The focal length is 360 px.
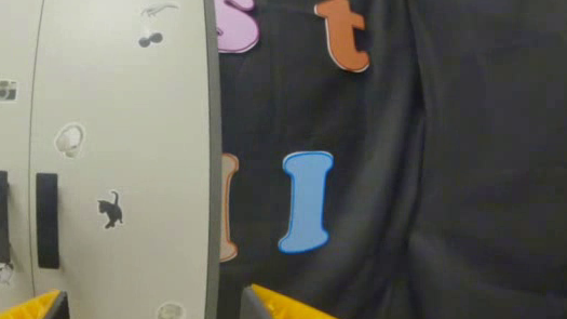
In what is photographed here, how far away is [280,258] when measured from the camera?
986mm

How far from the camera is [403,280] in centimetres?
118.8

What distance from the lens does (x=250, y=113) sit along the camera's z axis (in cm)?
93.3

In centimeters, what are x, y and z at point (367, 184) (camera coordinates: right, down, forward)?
(27.5, 8.7, 109.1)

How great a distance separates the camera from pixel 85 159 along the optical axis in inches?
16.03

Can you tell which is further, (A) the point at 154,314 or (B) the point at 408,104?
(B) the point at 408,104

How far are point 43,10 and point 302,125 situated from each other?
2.468 feet

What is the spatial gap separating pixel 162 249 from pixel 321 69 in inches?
31.02

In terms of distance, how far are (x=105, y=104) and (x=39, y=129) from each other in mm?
102

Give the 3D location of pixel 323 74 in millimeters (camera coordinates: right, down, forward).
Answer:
(135, -286, 1034)

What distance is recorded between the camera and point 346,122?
42.05 inches

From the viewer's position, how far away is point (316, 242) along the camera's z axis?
103.7 centimetres

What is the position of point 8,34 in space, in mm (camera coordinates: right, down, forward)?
(-389, -221, 362)

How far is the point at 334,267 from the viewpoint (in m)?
1.065

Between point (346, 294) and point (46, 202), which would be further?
point (346, 294)

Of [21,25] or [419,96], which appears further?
[419,96]

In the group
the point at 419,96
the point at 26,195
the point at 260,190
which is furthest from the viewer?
the point at 419,96

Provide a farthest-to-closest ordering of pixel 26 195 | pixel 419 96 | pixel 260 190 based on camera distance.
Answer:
pixel 419 96, pixel 260 190, pixel 26 195

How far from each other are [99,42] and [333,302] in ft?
3.523

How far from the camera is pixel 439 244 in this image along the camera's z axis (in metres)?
1.073

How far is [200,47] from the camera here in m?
0.487

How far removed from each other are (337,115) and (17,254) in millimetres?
924

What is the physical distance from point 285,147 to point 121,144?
59.5 cm
